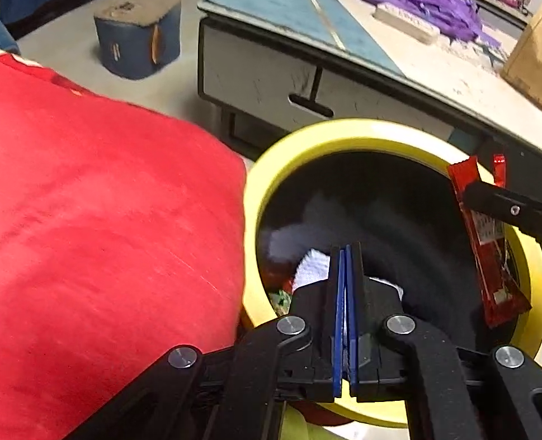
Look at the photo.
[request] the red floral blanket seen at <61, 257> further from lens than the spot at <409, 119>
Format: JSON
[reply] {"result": false}
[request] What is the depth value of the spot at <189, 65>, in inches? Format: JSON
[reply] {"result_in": 46.8}
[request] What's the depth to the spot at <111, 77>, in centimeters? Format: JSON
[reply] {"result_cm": 110.6}
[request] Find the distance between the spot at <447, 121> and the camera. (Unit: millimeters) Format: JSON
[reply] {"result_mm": 552}
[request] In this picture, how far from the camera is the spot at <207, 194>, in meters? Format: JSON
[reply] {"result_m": 0.179}
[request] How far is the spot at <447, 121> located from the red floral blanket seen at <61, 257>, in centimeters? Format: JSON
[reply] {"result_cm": 62.2}
